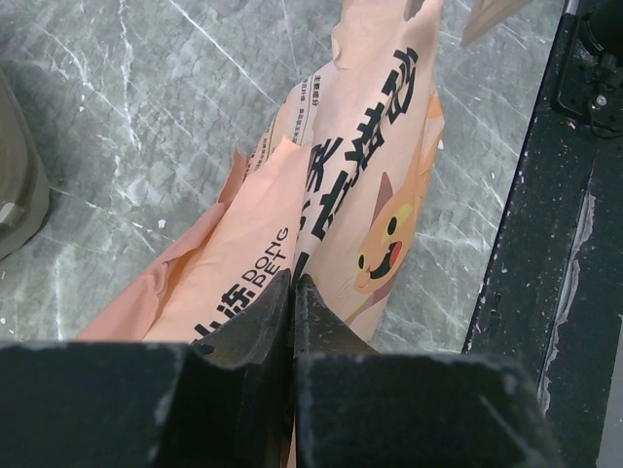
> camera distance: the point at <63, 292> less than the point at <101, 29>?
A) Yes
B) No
A
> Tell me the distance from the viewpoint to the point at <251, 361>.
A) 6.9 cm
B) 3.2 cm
A
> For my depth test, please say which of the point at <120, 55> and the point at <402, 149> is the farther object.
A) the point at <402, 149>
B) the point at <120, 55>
B
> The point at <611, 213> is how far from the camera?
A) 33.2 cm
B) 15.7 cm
A
